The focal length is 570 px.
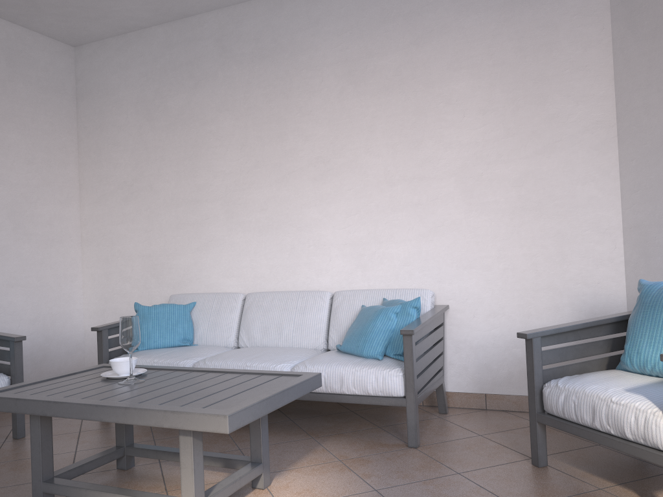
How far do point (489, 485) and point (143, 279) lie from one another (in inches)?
127

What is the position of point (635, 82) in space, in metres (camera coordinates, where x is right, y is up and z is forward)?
(1.65, 0.90, 3.12)

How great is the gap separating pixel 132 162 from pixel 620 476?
400cm

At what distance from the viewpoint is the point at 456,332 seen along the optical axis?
11.8ft

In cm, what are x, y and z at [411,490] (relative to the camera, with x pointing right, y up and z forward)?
(33, -99, 236)

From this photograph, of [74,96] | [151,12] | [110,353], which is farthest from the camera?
[74,96]

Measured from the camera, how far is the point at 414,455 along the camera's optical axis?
277 centimetres

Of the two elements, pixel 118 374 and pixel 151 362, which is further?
pixel 151 362

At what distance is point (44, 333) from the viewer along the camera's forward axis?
4.54 metres

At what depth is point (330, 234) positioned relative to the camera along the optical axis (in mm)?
3960

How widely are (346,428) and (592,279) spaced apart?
1.64 m

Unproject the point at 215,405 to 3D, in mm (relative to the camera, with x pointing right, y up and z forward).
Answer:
(-407, -550, 2010)

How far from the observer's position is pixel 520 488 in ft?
7.64

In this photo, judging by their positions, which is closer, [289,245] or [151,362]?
[151,362]

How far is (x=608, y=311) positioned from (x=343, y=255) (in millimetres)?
1659

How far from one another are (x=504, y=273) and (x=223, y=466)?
1.98 metres

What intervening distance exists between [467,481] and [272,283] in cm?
212

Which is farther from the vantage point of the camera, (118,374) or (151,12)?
(151,12)

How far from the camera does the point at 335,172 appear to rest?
395 centimetres

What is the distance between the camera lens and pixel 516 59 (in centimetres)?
346

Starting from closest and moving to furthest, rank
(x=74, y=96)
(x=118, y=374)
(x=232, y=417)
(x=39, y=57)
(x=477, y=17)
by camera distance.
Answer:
1. (x=232, y=417)
2. (x=118, y=374)
3. (x=477, y=17)
4. (x=39, y=57)
5. (x=74, y=96)

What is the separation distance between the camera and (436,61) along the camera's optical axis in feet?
12.0

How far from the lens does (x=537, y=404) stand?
2.54 metres
